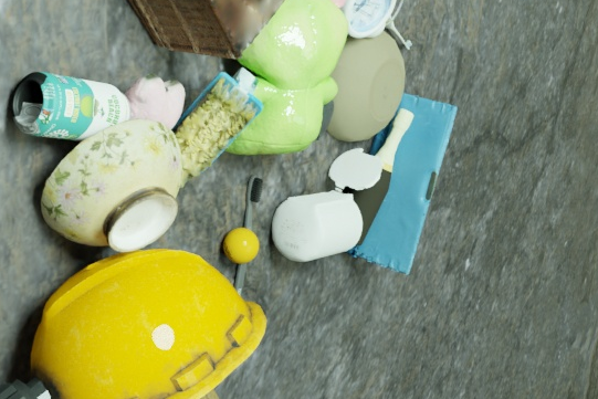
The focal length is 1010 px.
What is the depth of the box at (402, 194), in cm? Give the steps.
Opposite edges: (422, 97), (373, 263)
Actual span ≈ 23.2 cm
Span in the image = sqrt((422 - 373)^2 + (263 - 97)^2) = 173 px
Depth = focal length * actual span / span in the image = 1010 * 23.2 / 173 = 135.4 cm
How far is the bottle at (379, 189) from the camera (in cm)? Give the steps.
Opposite edges: (409, 111), (361, 242)
Actual span ≈ 18.1 cm
Span in the image = sqrt((409 - 361)^2 + (242 - 111)^2) = 140 px
Depth = focal length * actual span / span in the image = 1010 * 18.1 / 140 = 130.6 cm
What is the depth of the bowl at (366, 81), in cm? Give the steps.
Opposite edges: (372, 38), (362, 141)
Actual span ≈ 13.1 cm
Span in the image = sqrt((372 - 362)^2 + (141 - 38)^2) = 103 px
Depth = focal length * actual span / span in the image = 1010 * 13.1 / 103 = 128.5 cm
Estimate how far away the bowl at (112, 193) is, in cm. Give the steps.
Opposite edges: (43, 184), (183, 184)
Actual span ≈ 12.8 cm
Span in the image = 183 - 43 = 140 px
Depth = focal length * actual span / span in the image = 1010 * 12.8 / 140 = 92.3 cm
